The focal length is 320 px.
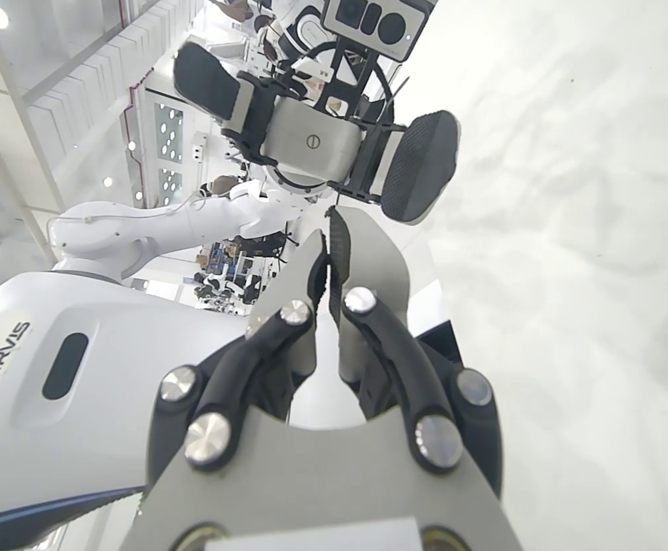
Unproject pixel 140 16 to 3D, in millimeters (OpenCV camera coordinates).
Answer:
(-2987, -4009, 4080)

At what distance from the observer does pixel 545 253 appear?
227 millimetres

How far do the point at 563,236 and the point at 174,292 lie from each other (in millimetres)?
5490

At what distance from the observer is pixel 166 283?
194.84 inches

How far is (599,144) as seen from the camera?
197mm

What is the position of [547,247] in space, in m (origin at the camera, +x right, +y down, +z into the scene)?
(0.162, -0.023, 0.226)

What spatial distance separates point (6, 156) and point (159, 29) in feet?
9.441

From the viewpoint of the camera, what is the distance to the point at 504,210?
0.264m

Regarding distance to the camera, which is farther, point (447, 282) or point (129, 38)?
point (129, 38)

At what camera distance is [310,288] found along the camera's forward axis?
9.7cm

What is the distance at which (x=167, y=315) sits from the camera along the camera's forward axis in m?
0.435

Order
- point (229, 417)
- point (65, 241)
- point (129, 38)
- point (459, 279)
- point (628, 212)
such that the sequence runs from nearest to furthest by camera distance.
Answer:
1. point (229, 417)
2. point (628, 212)
3. point (459, 279)
4. point (65, 241)
5. point (129, 38)

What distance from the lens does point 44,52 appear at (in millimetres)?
3281

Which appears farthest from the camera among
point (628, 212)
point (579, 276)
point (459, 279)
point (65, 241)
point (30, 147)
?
point (30, 147)

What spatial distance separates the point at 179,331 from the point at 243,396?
16.23 inches

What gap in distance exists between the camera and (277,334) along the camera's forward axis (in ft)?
0.270

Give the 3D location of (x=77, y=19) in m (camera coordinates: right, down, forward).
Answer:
(-3.383, -3.375, 3.464)

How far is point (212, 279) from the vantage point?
439.6 centimetres

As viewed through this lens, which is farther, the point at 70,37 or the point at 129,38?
the point at 129,38

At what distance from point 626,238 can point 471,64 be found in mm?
270

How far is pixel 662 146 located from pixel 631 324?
0.106 metres

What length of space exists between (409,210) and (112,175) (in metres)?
6.301
